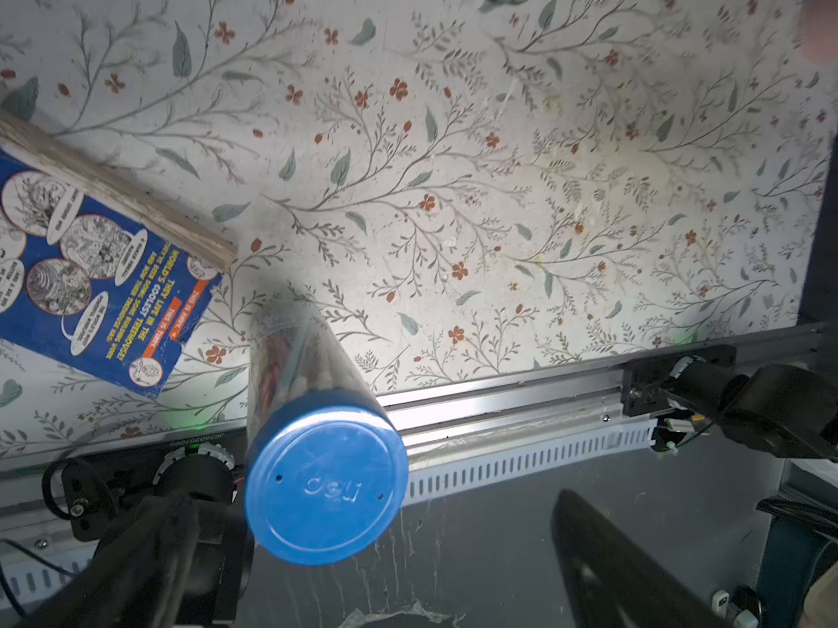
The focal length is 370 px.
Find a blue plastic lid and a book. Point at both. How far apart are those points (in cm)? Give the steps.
Blue plastic lid: pixel (326, 484), depth ≈ 13.9 cm
Book: pixel (35, 247), depth ≈ 24.3 cm
Difference across the image ≈ 22.9 cm
Depth difference = 24.3 − 13.9 = 10.4 cm
Total distance = √(difference across the image² + depth difference²) = √(22.9² + 10.4²) = 25.2 cm
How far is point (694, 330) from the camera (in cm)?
49.7
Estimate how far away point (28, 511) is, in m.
0.297
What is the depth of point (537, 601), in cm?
50.4
